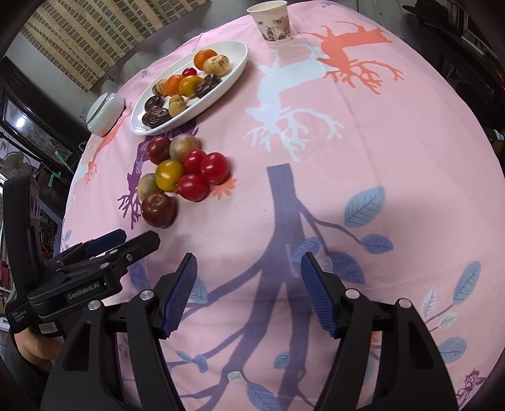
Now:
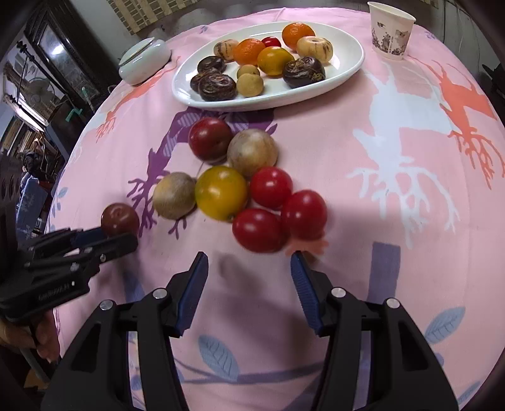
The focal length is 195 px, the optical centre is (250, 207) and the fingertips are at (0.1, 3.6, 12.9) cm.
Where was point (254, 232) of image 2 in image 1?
[189, 187]
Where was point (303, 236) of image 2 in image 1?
[218, 180]
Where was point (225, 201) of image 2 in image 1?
[171, 177]
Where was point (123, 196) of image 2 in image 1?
[116, 211]
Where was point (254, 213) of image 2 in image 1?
[186, 177]
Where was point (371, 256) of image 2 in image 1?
[268, 176]
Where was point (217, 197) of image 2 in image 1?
[166, 177]
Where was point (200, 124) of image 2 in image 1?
[151, 142]
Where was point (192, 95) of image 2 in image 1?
[144, 128]
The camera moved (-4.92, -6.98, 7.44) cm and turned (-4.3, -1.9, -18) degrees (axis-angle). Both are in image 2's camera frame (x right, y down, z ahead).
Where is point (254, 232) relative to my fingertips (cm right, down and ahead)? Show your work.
In image 1: (189, 187)
Lens distortion: small
With the camera's turn undone = (189, 187) rotated by (4.3, 1.9, 18) degrees = (207, 156)
Parallax in y = 156 - 232 = -76 px
Pixels from centre = 156 - 207 = -51 px
Depth = (focal length * move down - pixels from centre * move ahead) / parallax = (195 * (-6.98) - (-51) * 7.44) / (-76) = (-1361.1 - (-379.44)) / (-76) = -981.66 / (-76) = 12.9 cm
Right of the camera = (x - centre x) * depth / focal length = (254 - 250) * 12.9 / 195 = 0.3 cm
Down from the camera = (y - centre y) * depth / focal length = (232 - 207) * 12.9 / 195 = 1.7 cm
From the fingertips = (right, down, depth) - fingertips = (0.3, 1.7, 12.9) - (0.1, 3.6, 12.9) = (0.2, -1.9, 0.0) cm
If I closed now, would that point be between the fingertips? no
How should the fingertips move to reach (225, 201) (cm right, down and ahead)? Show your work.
In image 1: (171, 177)
Lens distortion: too large to triangulate
Estimated depth ≈ 12.6 cm
Right of the camera = (x - centre x) * depth / focal length = (225 - 250) * 12.6 / 195 = -1.6 cm
Down from the camera = (y - centre y) * depth / focal length = (201 - 207) * 12.6 / 195 = -0.4 cm
From the fingertips = (right, down, depth) - fingertips = (-1.6, -0.4, 12.6) - (0.1, 3.6, 12.9) = (-1.7, -4.0, -0.3) cm
If I closed now, would that point be between the fingertips? no
